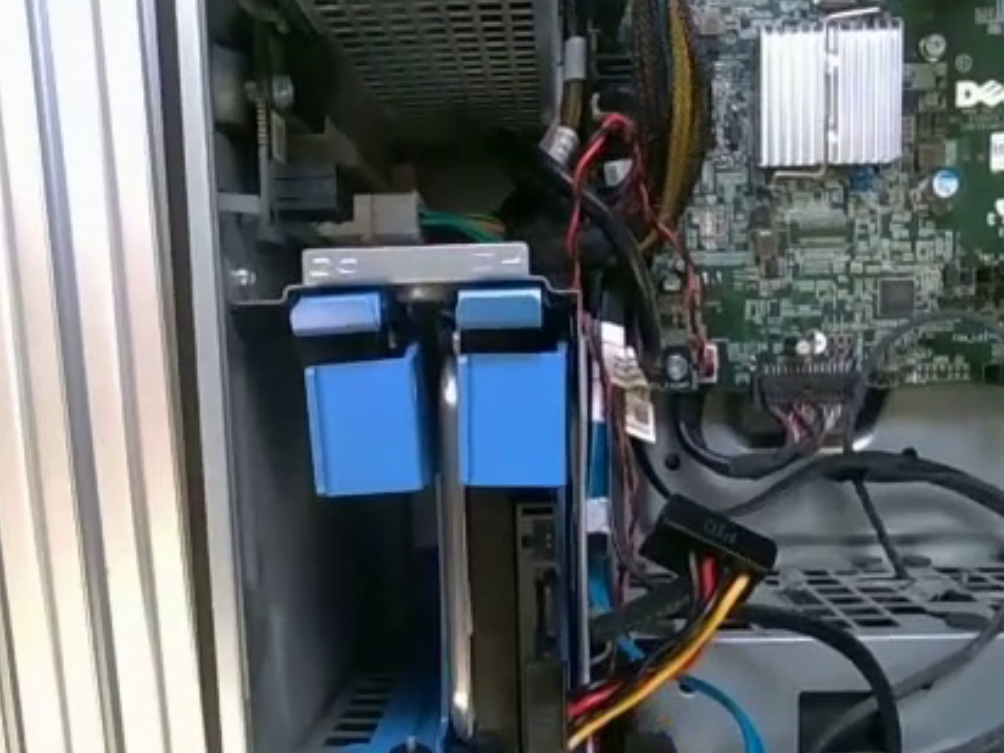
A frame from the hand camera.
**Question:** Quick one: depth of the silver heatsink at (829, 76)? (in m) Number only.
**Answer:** 0.303

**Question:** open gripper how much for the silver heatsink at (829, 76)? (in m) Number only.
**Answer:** 0.045

